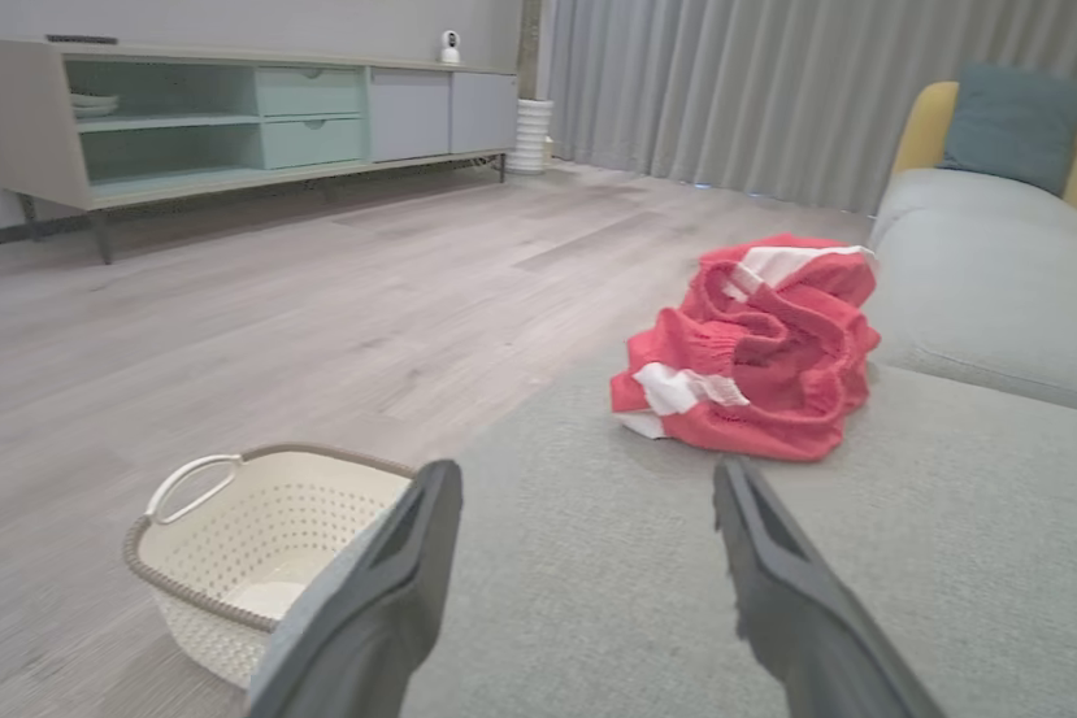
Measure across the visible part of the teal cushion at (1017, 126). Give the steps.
Real size ≈ 43.4 cm
Edge pixels: (955, 111), (1073, 140)
Apparent size = √((1073 - 955)² + (140 - 111)²) = 122 px
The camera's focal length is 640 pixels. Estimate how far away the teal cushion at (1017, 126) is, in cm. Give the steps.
Depth = focal length · real size / apparent size = 640 · 43.4 / 122 = 227.7 cm
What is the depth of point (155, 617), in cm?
69.2
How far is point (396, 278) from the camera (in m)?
1.750
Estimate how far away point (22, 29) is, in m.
1.548
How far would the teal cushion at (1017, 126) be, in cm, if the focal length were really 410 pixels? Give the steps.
Depth = focal length · real size / apparent size = 410 · 43.4 / 122 = 145.9 cm
